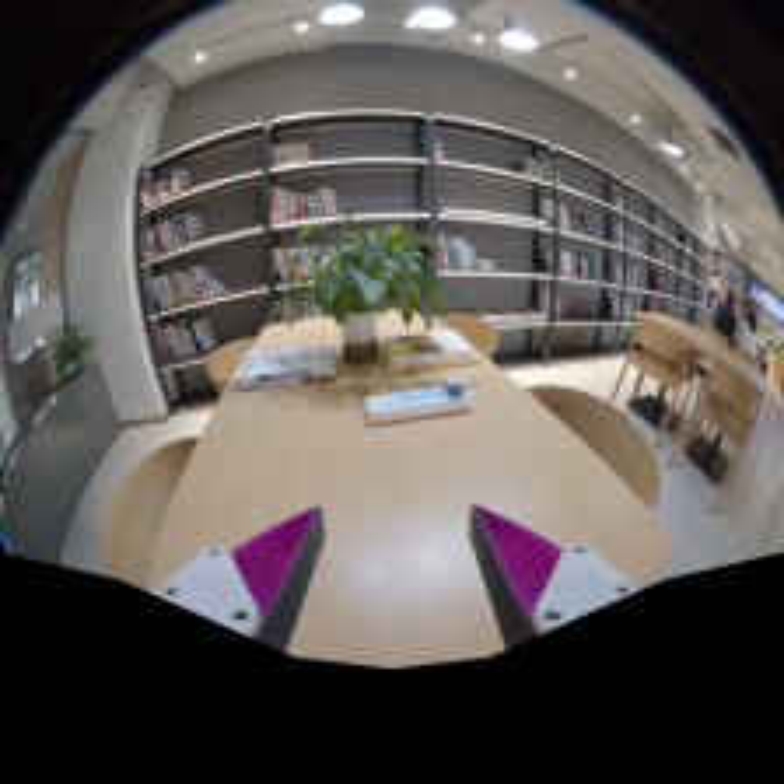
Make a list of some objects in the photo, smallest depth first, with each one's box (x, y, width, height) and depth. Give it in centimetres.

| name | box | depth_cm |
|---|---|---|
| wooden table | [150, 360, 526, 305] | 27.8 |
| white power strip | [364, 388, 108, 36] | 53.9 |
| small blue toy | [444, 374, 22, 25] | 55.1 |
| wooden chair | [528, 385, 134, 123] | 59.4 |
| stacked book | [231, 346, 105, 46] | 69.6 |
| stacked book | [382, 329, 98, 45] | 74.4 |
| wooden chair | [206, 340, 50, 56] | 98.0 |
| wooden chair | [438, 312, 59, 48] | 114.8 |
| stacked book | [273, 144, 39, 20] | 146.5 |
| stacked book | [140, 214, 63, 48] | 150.7 |
| stacked book | [270, 186, 70, 38] | 165.0 |
| stacked book | [147, 266, 81, 46] | 169.3 |
| stacked book | [154, 318, 63, 46] | 189.6 |
| stacked book | [438, 234, 42, 36] | 206.0 |

